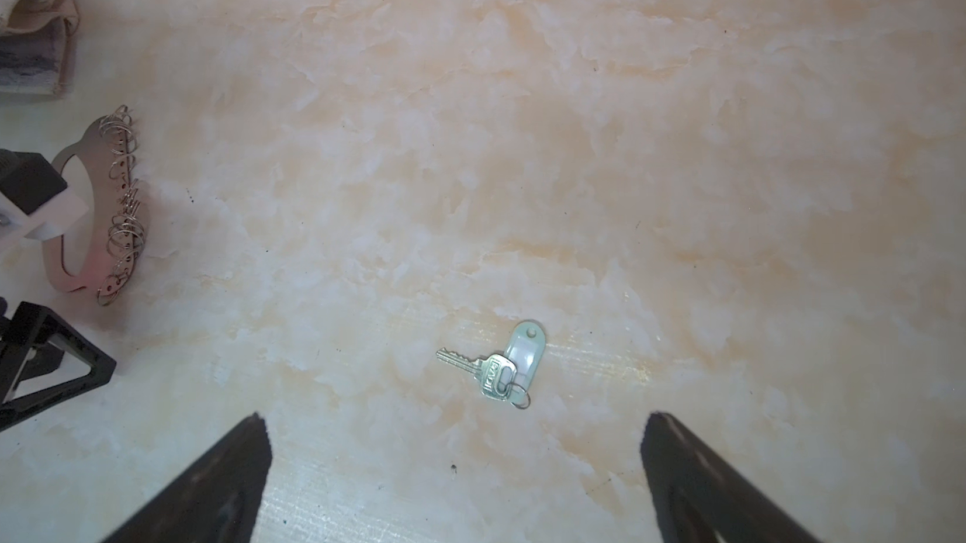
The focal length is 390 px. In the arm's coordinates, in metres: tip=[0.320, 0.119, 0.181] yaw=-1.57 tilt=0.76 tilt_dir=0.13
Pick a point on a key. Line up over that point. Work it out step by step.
Key: pixel (485, 372)
Going straight down, the gripper lands at: (485, 379)
Error right in the image ≈ 0.000 m
Error up in the image ≈ 0.004 m
Image right, in the arm's axes = (cos(yaw), sin(yaw)) = (cos(-1.57), sin(-1.57)) = (0.001, -1.000)
Image up, in the arm's axes = (-sin(yaw), cos(yaw)) = (1.000, 0.001)
Move = error right × image right + error up × image up = 0.000 × (0.001, -1.000) + 0.004 × (1.000, 0.001) = (0.004, 0.000) m
New position = tip + move = (0.320, 0.119) + (0.004, 0.000) = (0.324, 0.119) m
Distance to move = √(0.004² + 0.000²) = 0.004 m
Lined up before the move (within 0.02 m)? 0.004 < 0.02, so yes
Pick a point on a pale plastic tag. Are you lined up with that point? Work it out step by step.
Pale plastic tag: pixel (526, 351)
Going straight down, the gripper lands at: (485, 379)
Error right in the image ≈ 0.027 m
Error up in the image ≈ 0.017 m
Image right, in the arm's axes = (cos(yaw), sin(yaw)) = (cos(-1.57), sin(-1.57)) = (0.001, -1.000)
Image up, in the arm's axes = (-sin(yaw), cos(yaw)) = (1.000, 0.001)
Move = error right × image right + error up × image up = 0.027 × (0.001, -1.000) + 0.017 × (1.000, 0.001) = (0.017, -0.027) m
New position = tip + move = (0.320, 0.119) + (0.017, -0.027) = (0.337, 0.092) m
Distance to move = √(0.017² + (-0.027)²) = 0.032 m
Lined up (within 0.02 m)? 0.032 ≥ 0.02, so no
